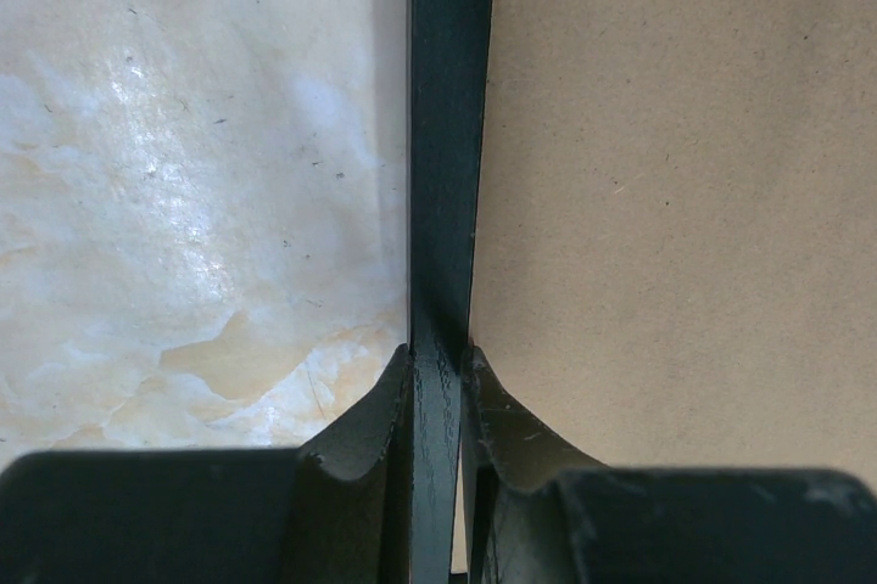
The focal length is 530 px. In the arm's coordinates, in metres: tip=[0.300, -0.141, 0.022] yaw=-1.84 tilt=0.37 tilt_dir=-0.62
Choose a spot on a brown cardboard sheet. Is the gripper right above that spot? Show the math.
Brown cardboard sheet: pixel (710, 295)
Where the gripper would land: (441, 360)
Error right in the image ≈ 0.079 m
Error up in the image ≈ 0.015 m
Image right, in the arm's axes = (cos(yaw), sin(yaw)) = (cos(-1.84), sin(-1.84)) = (-0.266, -0.964)
Image up, in the arm's axes = (-sin(yaw), cos(yaw)) = (0.964, -0.266)
Move = error right × image right + error up × image up = 0.079 × (-0.266, -0.964) + 0.015 × (0.964, -0.266) = (-0.007, -0.080) m
Target = tip + move = (0.300, -0.141) + (-0.007, -0.080) = (0.293, -0.221) m
Distance to move = √((-0.007)² + (-0.080)²) = 0.080 m
Lined up (within 0.02 m)? 0.080 ≥ 0.02, so no
